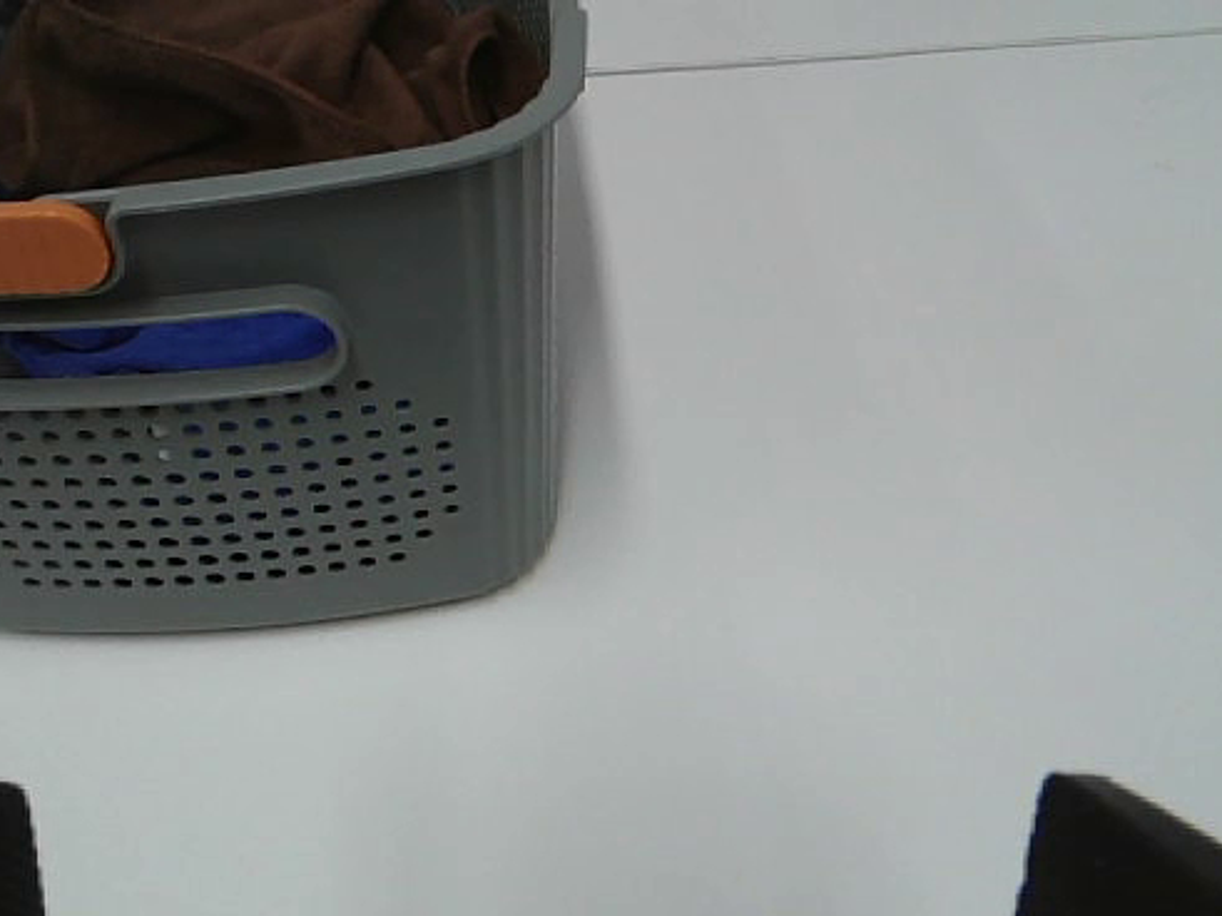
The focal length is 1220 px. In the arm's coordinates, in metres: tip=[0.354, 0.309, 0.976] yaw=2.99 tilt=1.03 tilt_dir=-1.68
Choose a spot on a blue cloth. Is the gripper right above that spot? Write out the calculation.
Blue cloth: at (212, 332)
Where the gripper would land: below the image
Offset right in the image ≈ -0.091 m
Offset up in the image ≈ 0.201 m
Image right, in the arm's axes = (cos(yaw), sin(yaw)) = (cos(2.99), sin(2.99)) = (-0.989, 0.151)
Image up, in the arm's axes = (-sin(yaw), cos(yaw)) = (-0.151, -0.989)
Move = offset right · image right + offset up · image up = -0.091 · (-0.989, 0.151) + 0.201 · (-0.151, -0.989) = (0.060, -0.213) m
Goal = tip + move = (0.354, 0.309) + (0.060, -0.213) = (0.414, 0.096) m
Length of the move = √(0.060² + (-0.213)²) = 0.221 m
Lined up (within 0.02 m)? 0.221 ≥ 0.02, so no
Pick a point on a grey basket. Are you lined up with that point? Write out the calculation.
Grey basket: at (212, 471)
Where the gripper would land: below the image
Offset right in the image ≈ -0.103 m
Offset up in the image ≈ 0.197 m
Image right, in the arm's axes = (cos(yaw), sin(yaw)) = (cos(2.99), sin(2.99)) = (-0.989, 0.151)
Image up, in the arm's axes = (-sin(yaw), cos(yaw)) = (-0.151, -0.989)
Move = offset right · image right + offset up · image up = -0.103 · (-0.989, 0.151) + 0.197 · (-0.151, -0.989) = (0.072, -0.210) m
Goal = tip + move = (0.354, 0.309) + (0.072, -0.210) = (0.426, 0.099) m
Length of the move = √(0.072² + (-0.210)²) = 0.222 m
Lined up (within 0.02 m)? 0.222 ≥ 0.02, so no
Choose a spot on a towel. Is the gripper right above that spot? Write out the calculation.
Towel: at (237, 88)
Where the gripper would land: below the image
Offset right in the image ≈ -0.108 m
Offset up in the image ≈ 0.344 m
Image right, in the arm's axes = (cos(yaw), sin(yaw)) = (cos(2.99), sin(2.99)) = (-0.989, 0.151)
Image up, in the arm's axes = (-sin(yaw), cos(yaw)) = (-0.151, -0.989)
Move = offset right · image right + offset up · image up = -0.108 · (-0.989, 0.151) + 0.344 · (-0.151, -0.989) = (0.055, -0.357) m
Goal = tip + move = (0.354, 0.309) + (0.055, -0.357) = (0.409, -0.048) m
Length of the move = √(0.055² + (-0.357)²) = 0.361 m
Lined up (within 0.02 m)? 0.361 ≥ 0.02, so no
